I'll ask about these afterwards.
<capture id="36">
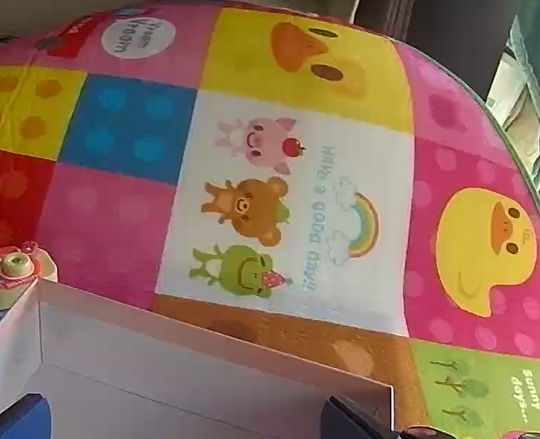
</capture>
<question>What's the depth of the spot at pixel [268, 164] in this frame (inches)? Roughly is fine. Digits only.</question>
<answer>18</answer>
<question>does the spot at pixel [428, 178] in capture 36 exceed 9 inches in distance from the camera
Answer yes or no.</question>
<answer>yes</answer>
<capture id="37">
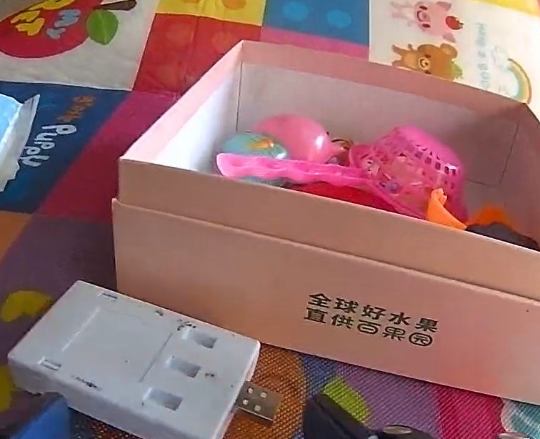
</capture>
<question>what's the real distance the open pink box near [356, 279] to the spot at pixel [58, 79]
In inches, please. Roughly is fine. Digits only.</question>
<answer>14</answer>
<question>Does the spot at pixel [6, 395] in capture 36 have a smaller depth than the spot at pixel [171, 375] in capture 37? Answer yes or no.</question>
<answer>no</answer>
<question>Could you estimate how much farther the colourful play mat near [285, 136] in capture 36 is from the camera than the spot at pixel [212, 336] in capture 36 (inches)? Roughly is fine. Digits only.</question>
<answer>8</answer>
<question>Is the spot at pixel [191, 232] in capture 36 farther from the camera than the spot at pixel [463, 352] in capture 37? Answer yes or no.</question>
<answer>yes</answer>
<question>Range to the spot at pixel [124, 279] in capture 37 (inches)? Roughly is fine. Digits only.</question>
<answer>8</answer>
